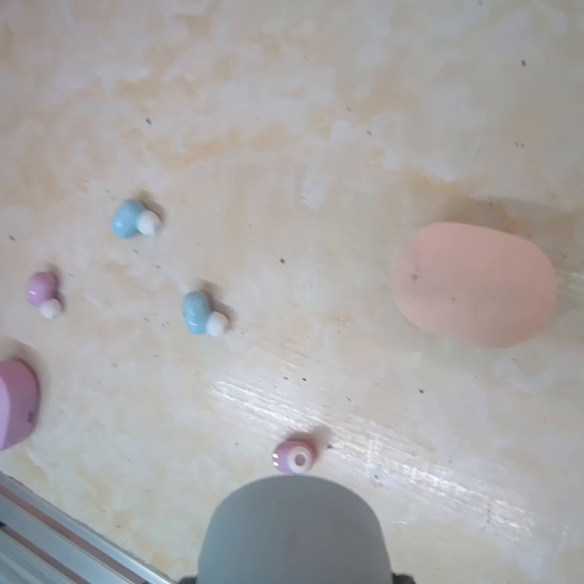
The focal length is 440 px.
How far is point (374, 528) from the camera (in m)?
0.090
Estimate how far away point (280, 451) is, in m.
0.228
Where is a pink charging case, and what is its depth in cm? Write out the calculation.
Position in the image: (4, 382)
Endpoints: (2, 361), (2, 450)
Size in the image = 450 - 361 = 89 px
Actual size ≈ 5.5 cm
Distance = focal length * actual size / size in the image = 440 * 5.5 / 89 = 27.2 cm
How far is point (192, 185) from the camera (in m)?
0.235
